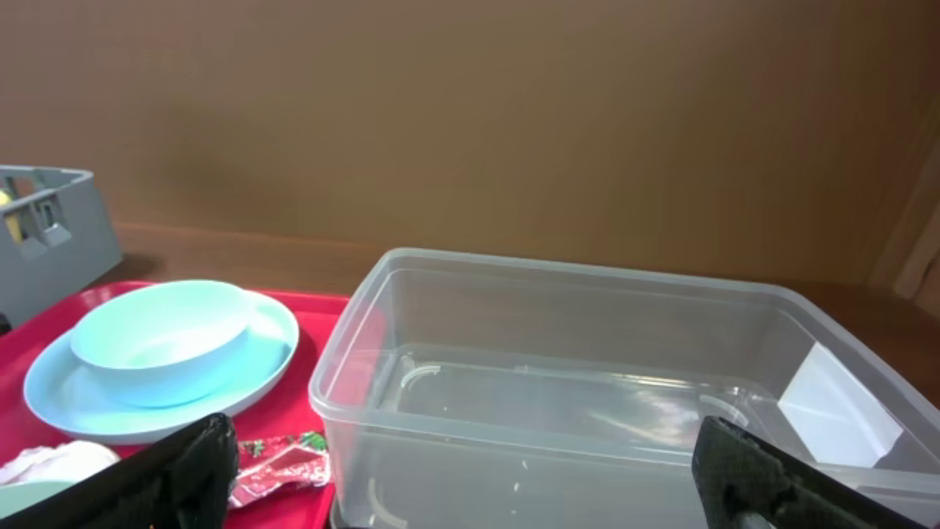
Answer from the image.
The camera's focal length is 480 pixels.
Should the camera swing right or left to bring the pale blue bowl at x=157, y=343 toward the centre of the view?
left

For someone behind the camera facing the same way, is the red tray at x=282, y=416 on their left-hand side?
yes

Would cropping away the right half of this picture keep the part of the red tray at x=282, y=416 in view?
yes

